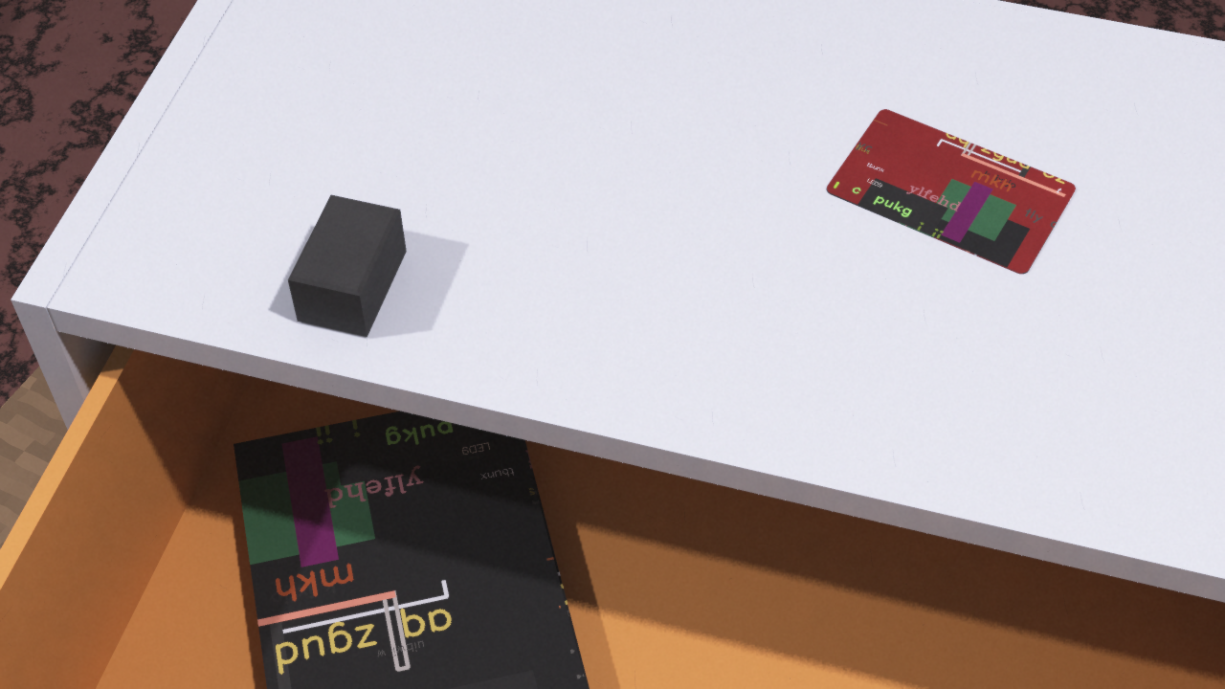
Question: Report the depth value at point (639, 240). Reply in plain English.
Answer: It's about 683 millimeters away.

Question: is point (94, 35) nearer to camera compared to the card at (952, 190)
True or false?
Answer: False

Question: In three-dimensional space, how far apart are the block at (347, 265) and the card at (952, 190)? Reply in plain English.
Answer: Roughly 241 millimeters.

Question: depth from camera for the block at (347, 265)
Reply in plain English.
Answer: It's roughly 641 millimeters from the lens.

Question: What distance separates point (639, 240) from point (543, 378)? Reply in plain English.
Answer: Roughly 76 millimeters in a straight line.

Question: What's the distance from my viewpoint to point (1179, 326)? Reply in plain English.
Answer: I'd say 657 millimeters.

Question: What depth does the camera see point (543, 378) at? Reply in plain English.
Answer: I'd say 643 millimeters.

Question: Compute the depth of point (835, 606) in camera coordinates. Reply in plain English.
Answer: About 764 millimeters.

